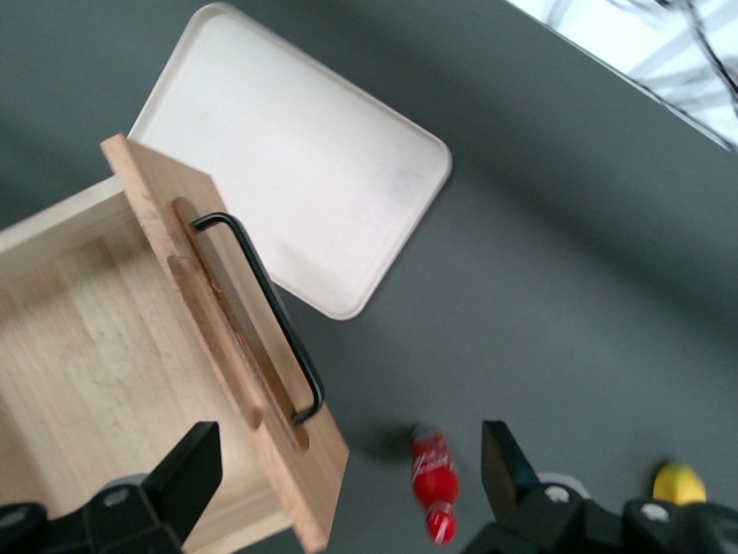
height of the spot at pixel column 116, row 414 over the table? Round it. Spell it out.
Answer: twenty-one centimetres
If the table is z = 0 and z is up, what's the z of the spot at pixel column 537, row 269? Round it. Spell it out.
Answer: zero centimetres
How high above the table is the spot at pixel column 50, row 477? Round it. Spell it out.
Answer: twenty-one centimetres
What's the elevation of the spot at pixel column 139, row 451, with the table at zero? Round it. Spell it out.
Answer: twenty-one centimetres
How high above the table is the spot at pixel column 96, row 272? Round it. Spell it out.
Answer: twenty-one centimetres
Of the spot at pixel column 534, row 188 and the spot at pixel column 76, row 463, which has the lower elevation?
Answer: the spot at pixel column 534, row 188
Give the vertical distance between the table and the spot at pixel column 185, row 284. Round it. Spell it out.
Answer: thirty-two centimetres
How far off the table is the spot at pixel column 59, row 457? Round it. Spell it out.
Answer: twenty-one centimetres
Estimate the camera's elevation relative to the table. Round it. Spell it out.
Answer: fifty-nine centimetres
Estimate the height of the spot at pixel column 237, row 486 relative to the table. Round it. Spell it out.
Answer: twenty-two centimetres
